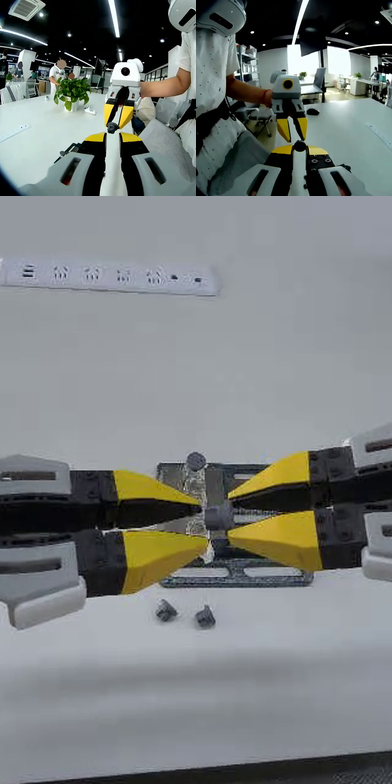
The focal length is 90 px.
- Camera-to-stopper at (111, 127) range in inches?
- Close to 5.2 in.
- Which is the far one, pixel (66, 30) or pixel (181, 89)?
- Pixel (66, 30), it's more distant.
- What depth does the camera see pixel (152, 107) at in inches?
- Estimated at 38.2 in.
